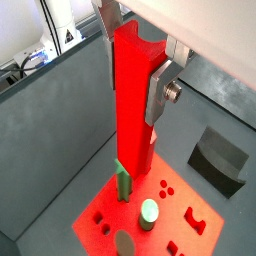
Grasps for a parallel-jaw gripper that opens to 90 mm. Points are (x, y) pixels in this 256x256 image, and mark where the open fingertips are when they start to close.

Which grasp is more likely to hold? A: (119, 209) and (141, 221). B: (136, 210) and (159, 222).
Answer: B

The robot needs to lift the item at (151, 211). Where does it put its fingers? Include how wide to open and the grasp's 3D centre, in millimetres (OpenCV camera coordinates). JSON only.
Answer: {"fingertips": [[135, 208], [160, 225]], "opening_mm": 53, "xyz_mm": [46, 134, 317]}

